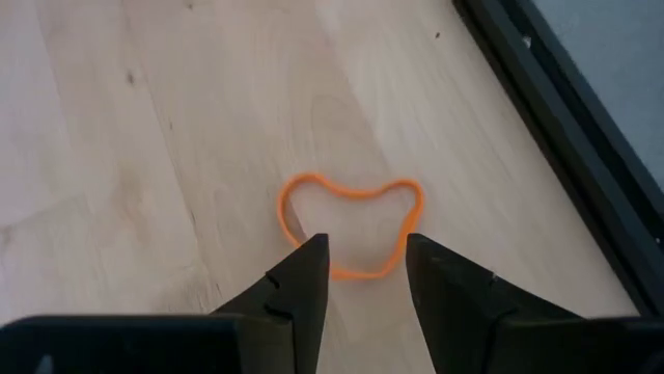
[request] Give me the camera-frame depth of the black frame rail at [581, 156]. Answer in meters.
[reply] 0.131 meters
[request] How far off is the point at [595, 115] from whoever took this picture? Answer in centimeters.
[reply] 13.0 centimeters
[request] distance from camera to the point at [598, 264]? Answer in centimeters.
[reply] 13.4 centimeters
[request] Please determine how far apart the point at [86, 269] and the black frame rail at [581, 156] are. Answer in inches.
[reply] 8.7 inches
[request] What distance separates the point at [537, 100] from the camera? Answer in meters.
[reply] 0.140 meters
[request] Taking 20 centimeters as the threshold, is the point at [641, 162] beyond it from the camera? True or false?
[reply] false
